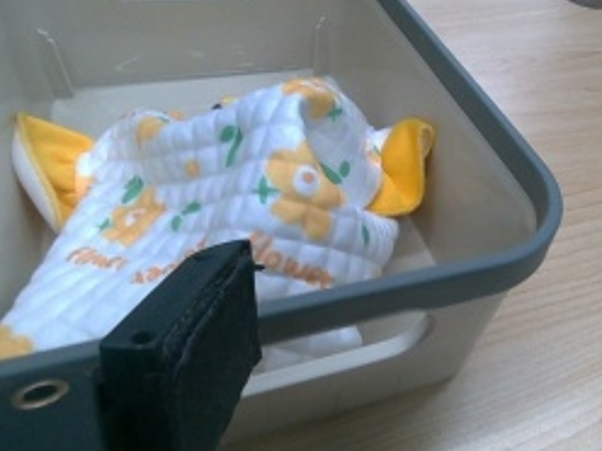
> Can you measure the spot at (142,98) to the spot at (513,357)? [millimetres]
About 264 millimetres apart.
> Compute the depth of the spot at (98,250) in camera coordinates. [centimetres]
Looks like 20.9 centimetres.
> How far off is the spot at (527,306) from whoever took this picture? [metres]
It's 0.239 metres away.
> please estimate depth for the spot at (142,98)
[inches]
I'd estimate 13.5 inches.
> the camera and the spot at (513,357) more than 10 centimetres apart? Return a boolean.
True
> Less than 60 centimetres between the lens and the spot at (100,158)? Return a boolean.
True
